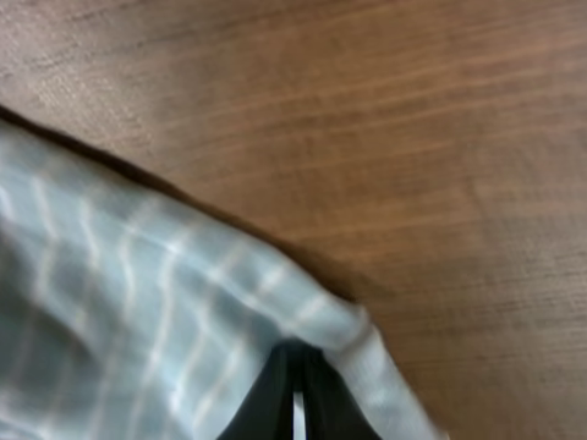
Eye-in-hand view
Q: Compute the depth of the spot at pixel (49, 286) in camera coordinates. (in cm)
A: roughly 9.1 centimeters
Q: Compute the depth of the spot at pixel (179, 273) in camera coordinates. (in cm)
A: roughly 8.7 centimeters
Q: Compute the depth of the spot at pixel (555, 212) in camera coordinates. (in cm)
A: roughly 7.7 centimeters
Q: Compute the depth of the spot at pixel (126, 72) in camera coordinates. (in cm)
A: roughly 7.7 centimeters
